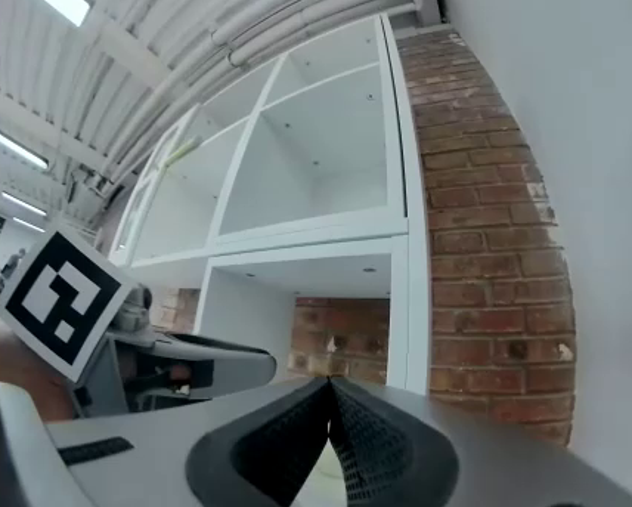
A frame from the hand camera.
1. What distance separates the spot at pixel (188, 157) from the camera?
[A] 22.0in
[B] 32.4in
A
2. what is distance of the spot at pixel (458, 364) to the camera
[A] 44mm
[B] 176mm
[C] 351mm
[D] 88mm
C
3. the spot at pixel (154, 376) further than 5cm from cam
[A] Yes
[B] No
A
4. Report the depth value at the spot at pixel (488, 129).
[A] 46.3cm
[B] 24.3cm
A
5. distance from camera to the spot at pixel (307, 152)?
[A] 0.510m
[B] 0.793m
A
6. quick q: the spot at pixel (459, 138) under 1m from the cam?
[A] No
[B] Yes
B
